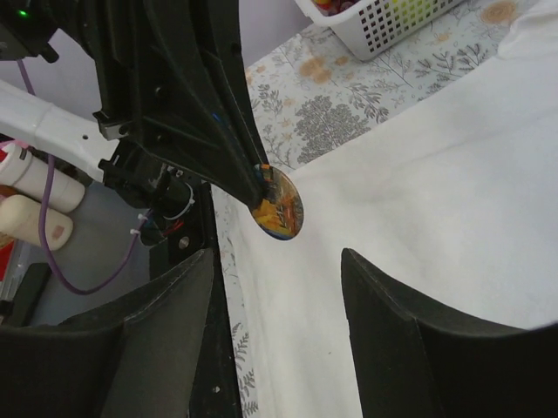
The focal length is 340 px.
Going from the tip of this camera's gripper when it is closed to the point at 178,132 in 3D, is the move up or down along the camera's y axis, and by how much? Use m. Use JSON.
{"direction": "up", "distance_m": 0.063}

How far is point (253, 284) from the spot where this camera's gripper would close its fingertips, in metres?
0.280

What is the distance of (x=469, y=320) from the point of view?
2.88 inches

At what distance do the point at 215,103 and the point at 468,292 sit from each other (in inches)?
10.53

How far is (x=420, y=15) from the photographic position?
45.6cm

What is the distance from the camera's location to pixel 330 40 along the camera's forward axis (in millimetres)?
577

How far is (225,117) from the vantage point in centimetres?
17.5

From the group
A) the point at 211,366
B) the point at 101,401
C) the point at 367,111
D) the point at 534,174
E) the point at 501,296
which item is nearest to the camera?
the point at 101,401

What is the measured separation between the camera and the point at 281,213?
179 millimetres

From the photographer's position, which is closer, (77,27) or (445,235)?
(77,27)

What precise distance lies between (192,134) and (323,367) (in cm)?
25.8

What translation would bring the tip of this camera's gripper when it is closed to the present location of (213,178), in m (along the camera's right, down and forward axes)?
(-0.036, -0.038, 0.046)

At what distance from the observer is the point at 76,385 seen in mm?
56

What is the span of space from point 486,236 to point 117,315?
0.329m

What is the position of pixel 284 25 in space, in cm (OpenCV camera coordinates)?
(1.1, -37.5, 68.1)

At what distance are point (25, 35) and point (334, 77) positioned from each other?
0.406 meters

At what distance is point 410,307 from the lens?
8.3 cm

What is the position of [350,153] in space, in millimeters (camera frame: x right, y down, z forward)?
(91, -75, 437)

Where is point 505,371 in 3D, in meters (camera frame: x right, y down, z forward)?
(0.030, 0.021, 0.046)

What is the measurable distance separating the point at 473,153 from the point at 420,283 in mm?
151

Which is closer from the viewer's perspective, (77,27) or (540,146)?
(77,27)

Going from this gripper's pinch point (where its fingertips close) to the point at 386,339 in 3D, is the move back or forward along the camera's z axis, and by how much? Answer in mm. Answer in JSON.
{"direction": "back", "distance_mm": 65}

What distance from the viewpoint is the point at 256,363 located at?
369mm

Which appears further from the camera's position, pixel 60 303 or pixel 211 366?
pixel 60 303

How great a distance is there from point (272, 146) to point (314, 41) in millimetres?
229

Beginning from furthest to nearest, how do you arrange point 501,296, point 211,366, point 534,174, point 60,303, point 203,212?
point 60,303
point 203,212
point 211,366
point 534,174
point 501,296

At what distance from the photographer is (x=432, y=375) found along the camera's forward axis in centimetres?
6.0
